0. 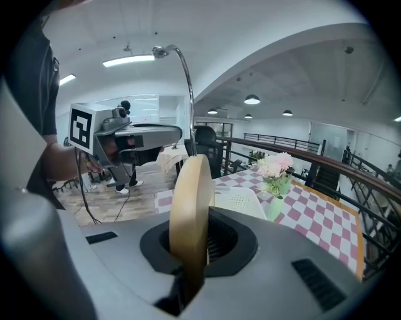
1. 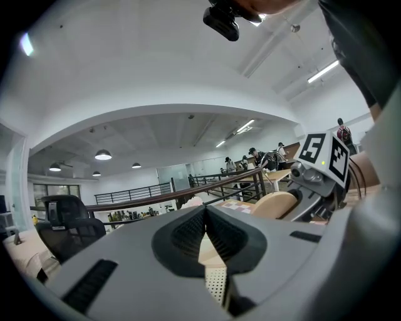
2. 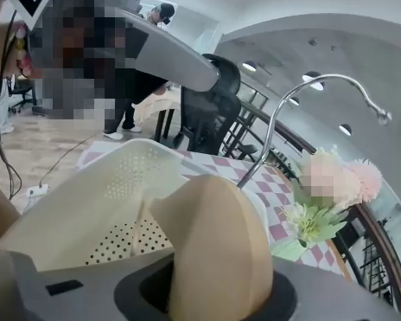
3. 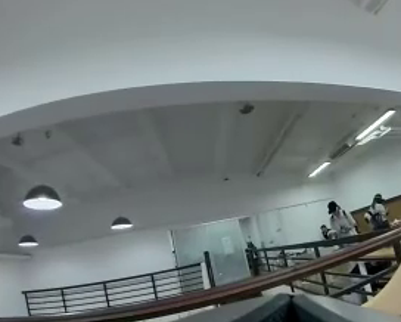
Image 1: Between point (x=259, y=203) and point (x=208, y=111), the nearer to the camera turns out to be point (x=259, y=203).
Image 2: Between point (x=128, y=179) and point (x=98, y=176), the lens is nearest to point (x=98, y=176).
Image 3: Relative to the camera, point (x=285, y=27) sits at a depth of 1.7 m.
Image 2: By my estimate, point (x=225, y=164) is 0.6 m from the camera.
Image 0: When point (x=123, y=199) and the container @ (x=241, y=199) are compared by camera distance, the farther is point (x=123, y=199).
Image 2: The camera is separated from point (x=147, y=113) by 1.3 m.
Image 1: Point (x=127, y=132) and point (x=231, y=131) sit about 5.4 m from each other.
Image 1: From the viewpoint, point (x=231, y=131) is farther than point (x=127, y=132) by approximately 2.1 m.
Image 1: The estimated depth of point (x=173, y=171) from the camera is 5.9 m.
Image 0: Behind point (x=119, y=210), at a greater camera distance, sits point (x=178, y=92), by 1.6 m.
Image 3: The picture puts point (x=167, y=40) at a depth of 1.6 m.
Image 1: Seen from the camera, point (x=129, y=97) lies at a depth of 1.0 m.
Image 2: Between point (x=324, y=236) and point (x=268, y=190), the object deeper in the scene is point (x=268, y=190).
